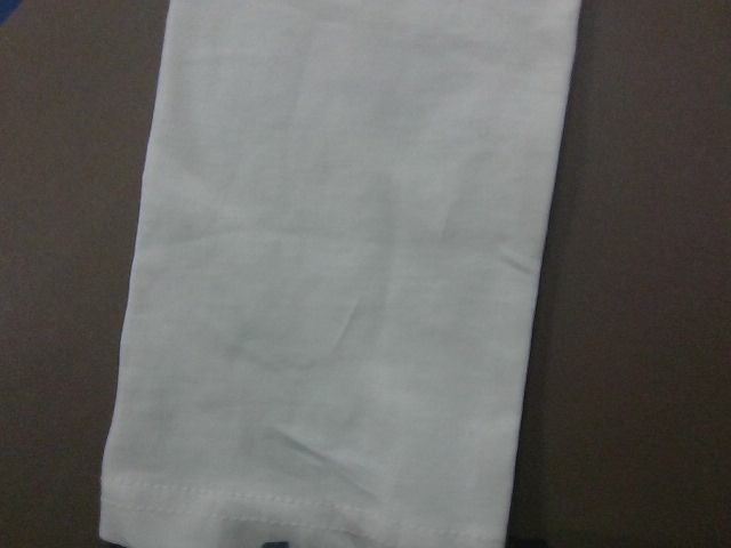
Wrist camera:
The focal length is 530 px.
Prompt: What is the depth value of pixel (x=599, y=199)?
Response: 15.5 cm, roughly.

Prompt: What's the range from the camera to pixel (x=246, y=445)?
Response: It's 15.9 cm away.

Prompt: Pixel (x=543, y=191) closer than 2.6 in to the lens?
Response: no

